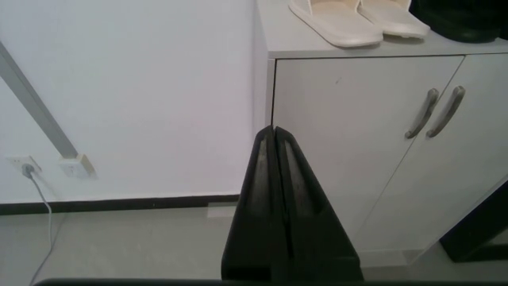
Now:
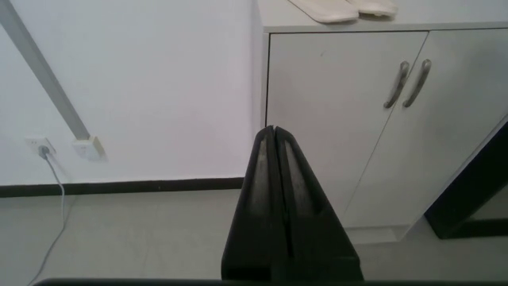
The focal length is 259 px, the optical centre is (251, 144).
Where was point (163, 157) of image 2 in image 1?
[157, 175]
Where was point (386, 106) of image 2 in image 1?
[407, 137]
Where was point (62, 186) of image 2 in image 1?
[48, 204]
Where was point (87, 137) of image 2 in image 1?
[75, 156]
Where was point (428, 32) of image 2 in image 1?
[464, 57]
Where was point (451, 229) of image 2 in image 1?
[467, 253]
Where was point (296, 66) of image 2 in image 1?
[306, 95]
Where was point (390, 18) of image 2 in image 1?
[420, 40]
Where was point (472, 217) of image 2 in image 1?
[491, 241]
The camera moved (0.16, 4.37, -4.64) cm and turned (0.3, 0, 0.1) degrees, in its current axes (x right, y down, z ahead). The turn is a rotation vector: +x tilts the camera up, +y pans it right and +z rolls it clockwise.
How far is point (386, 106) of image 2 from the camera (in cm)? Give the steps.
Match in image 1: (407, 137)
Lens distortion: small
Without the rotation = (407, 137) rotated by (-0.3, 0, -0.1) degrees = (407, 138)
Parallax in y = 138 - 106 = 32 px
Pixels from centre = 138 - 144 = -6 px
Depth = (focal length × move down - pixels from centre × move ahead) / parallax = (259 × 4.37 - (-6) × (-4.64)) / 32 = (1131.83 - 27.84) / 32 = 1103.99 / 32 = 34.5 cm
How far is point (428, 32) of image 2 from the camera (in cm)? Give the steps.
Match in image 1: (464, 57)
Lens distortion: too large to triangulate
Estimated depth ≈ 28.4 cm
